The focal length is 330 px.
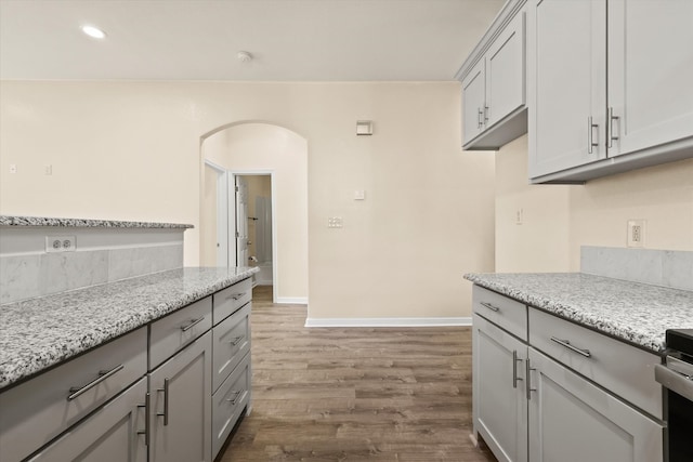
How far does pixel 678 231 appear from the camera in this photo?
1.32 m

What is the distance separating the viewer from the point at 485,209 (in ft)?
12.3

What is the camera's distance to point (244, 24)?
2740mm

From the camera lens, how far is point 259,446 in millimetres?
1712

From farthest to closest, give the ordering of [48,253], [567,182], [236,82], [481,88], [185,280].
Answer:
[236,82] > [481,88] > [567,182] > [185,280] > [48,253]

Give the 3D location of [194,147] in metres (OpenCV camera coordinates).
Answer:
(-1.72, -0.94, 3.73)

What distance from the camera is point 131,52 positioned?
3.16 m

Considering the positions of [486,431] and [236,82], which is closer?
[486,431]

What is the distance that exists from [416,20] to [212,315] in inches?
106

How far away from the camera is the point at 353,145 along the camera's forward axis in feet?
12.2

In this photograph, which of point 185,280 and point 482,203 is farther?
point 482,203

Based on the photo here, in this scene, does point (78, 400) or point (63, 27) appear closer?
point (78, 400)

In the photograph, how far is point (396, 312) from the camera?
3729 millimetres

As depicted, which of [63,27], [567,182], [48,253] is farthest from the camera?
[63,27]

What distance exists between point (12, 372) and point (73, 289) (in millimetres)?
863

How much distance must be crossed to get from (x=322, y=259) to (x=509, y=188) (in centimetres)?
205

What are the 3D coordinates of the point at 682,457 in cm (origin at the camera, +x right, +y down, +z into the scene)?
(70, 47, 68)

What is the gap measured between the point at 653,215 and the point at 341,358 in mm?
2281

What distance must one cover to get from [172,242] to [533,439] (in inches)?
78.6

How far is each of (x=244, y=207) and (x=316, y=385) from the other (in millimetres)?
3781

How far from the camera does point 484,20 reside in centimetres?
271

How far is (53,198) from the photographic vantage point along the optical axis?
3.72m

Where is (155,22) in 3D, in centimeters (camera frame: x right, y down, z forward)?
(-157, -172, 271)
